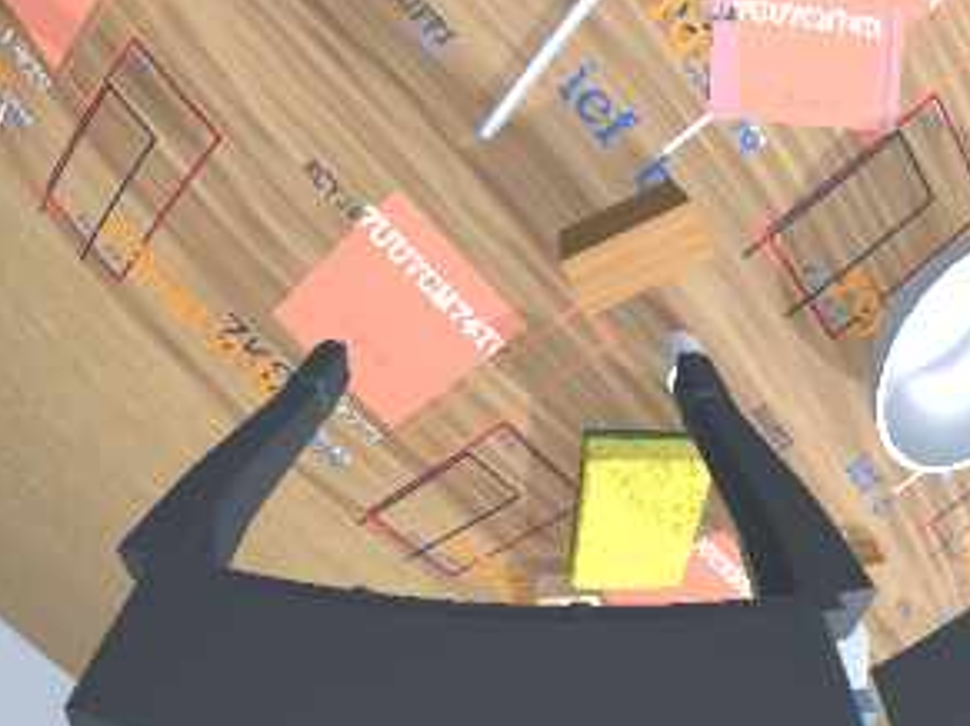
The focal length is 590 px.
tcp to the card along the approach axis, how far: 6.9 centimetres.
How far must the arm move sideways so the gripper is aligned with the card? 11.2 centimetres to the right.
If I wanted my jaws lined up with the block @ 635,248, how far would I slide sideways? 4.1 centimetres to the right.
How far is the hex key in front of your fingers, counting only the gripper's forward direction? 6.4 centimetres.
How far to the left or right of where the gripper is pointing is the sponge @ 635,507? 5.4 centimetres to the right.
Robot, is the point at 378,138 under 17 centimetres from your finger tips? Yes.
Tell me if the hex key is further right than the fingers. Yes.
